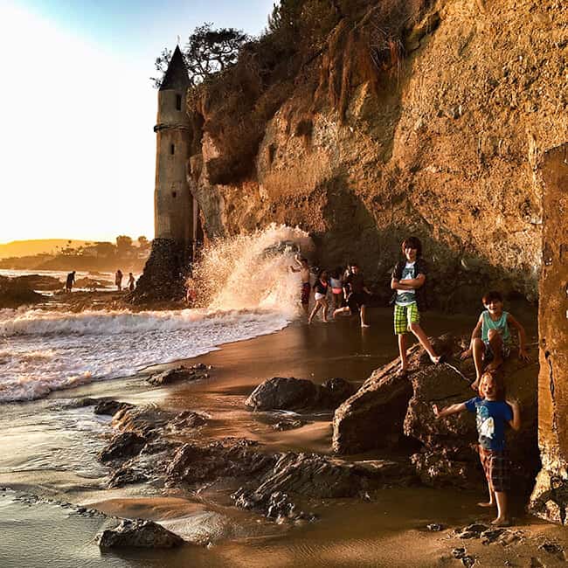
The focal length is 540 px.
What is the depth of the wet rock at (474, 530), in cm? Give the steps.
Edges: (457, 532), (487, 530)
Actual span: about 17.3 cm
Apparent span = sqrt((487 - 457)^2 + (532 - 530)^2) = 30 px
Distance = focal length * actual span / apparent span = 540 * 17.3 / 30 = 311.4 cm
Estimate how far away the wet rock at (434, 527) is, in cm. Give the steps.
Edges: (426, 527), (444, 527)
Actual span: about 10.2 cm
Apparent span = 444 - 426 = 18 px
Distance = focal length * actual span / apparent span = 540 * 10.2 / 18 = 306.0 cm
